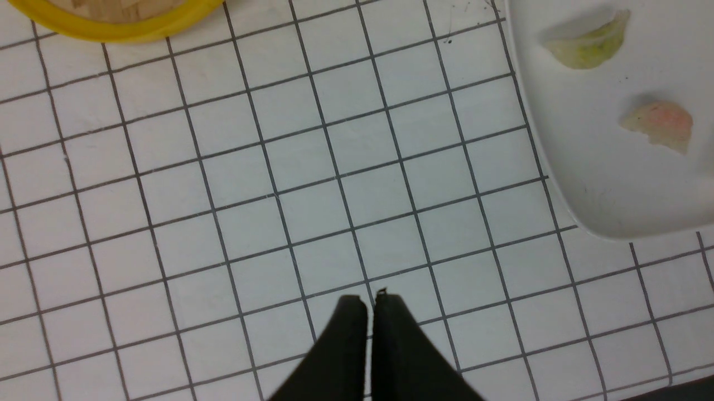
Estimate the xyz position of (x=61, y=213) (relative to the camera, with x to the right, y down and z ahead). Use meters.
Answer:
(-0.220, 0.005, 0.373)

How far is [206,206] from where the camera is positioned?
369 millimetres

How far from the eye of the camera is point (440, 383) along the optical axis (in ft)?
0.256

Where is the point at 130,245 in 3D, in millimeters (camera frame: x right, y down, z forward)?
(-168, 29, 370)

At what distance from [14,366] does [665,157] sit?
493 millimetres

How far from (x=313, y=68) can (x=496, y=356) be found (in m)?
0.247

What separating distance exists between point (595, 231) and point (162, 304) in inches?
12.11

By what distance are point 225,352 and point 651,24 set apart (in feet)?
1.267

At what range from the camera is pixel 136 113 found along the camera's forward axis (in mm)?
373

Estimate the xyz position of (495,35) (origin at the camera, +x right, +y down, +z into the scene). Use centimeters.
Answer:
(9.8, -12.4, 36.7)

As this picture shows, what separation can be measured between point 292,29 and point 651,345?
0.345 meters

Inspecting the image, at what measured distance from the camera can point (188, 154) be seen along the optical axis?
1.217ft

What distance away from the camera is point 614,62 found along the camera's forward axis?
1.182ft

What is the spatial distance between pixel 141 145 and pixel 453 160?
0.751 ft

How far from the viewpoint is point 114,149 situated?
0.373 meters

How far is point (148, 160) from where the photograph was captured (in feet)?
1.220

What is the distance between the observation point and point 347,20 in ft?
1.214

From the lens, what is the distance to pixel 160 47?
374 mm
